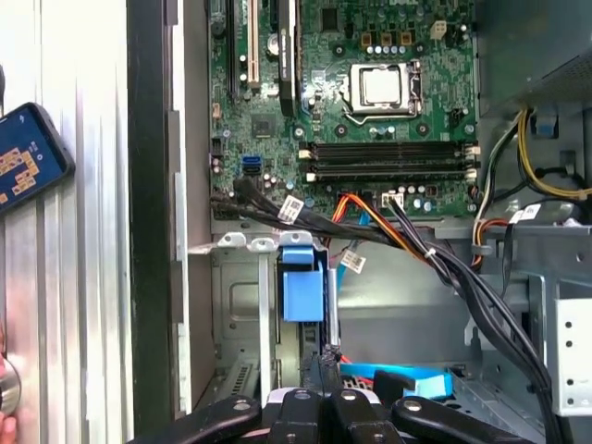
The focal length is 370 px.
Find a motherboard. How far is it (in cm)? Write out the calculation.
Location: (339, 96)
Opposite edges: (212, 108), (474, 108)
Size in pixels = 474 - 212 = 262 px
Actual size ≈ 24.4 cm
Distance = focal length · actual size / size in pixels = 370 · 24.4 / 262 = 34.5 cm
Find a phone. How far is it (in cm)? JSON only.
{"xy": [35, 161], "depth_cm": 34.3}
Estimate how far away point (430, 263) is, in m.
0.283
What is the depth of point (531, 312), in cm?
33.8
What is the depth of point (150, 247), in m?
0.179
